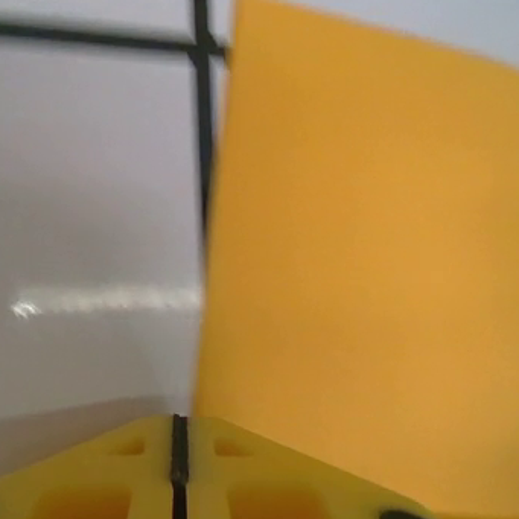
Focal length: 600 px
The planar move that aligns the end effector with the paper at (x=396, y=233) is 1.7 inches right and 0.7 inches up.
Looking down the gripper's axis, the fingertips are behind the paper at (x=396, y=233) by 1.5 inches.
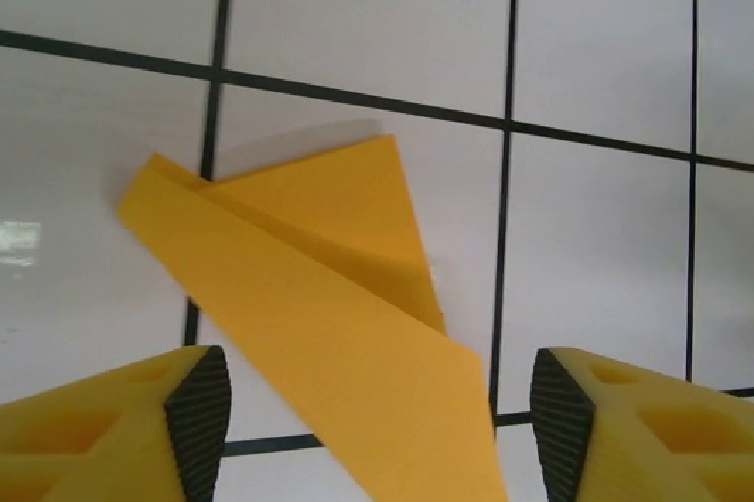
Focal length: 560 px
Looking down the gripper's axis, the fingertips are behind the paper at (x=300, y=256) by 2.5 inches.
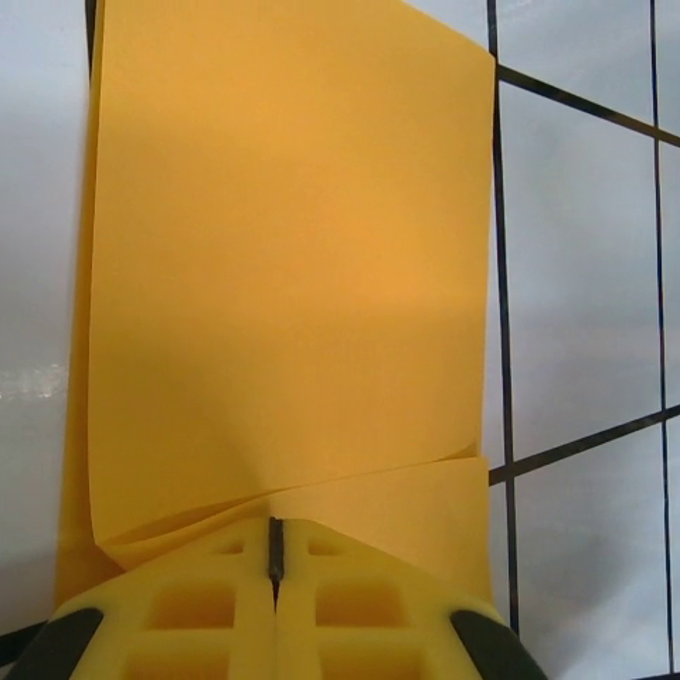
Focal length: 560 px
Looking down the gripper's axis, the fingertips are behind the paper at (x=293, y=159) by 1.4 inches.
